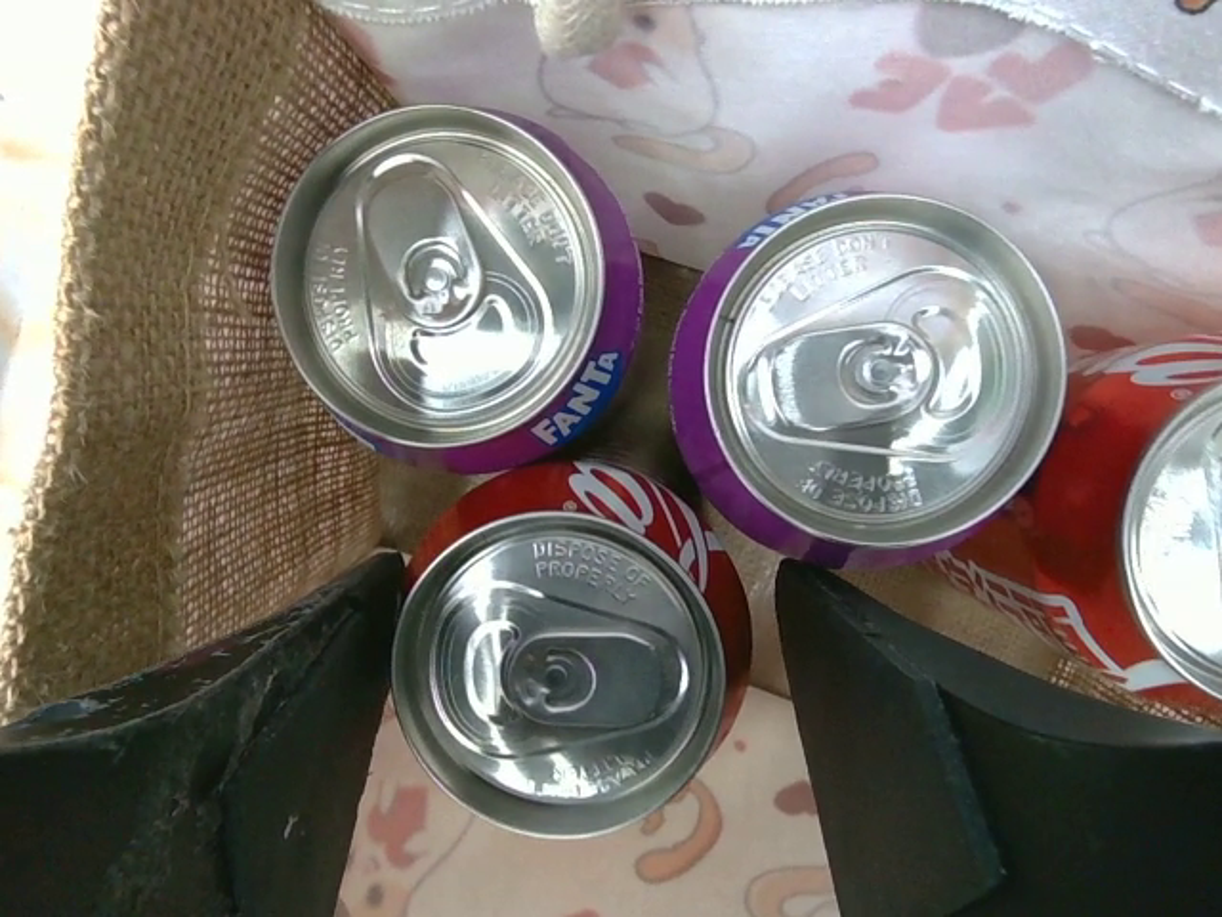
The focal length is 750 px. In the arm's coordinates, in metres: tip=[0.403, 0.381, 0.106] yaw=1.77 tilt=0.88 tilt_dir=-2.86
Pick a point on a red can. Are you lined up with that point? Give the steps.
Red can: at (569, 669)
Going straight down, the gripper lands at: (592, 566)
Gap right in the image ≈ 0.002 m
Gap up in the image ≈ -0.009 m
Image right, in the arm's axes = (cos(yaw), sin(yaw)) = (cos(1.77), sin(1.77)) = (-0.198, 0.980)
Image up, in the arm's axes = (-sin(yaw), cos(yaw)) = (-0.980, -0.198)
Move = gap right × image right + gap up × image up = 0.002 × (-0.198, 0.980) + (-0.009) × (-0.980, -0.198) = (0.008, 0.004) m
Goal = tip + move = (0.403, 0.381) + (0.008, 0.004) = (0.411, 0.385) m
Length of the move = √(0.008² + 0.004²) = 0.009 m
Lined up (within 0.02 m)? 0.009 < 0.02, so yes
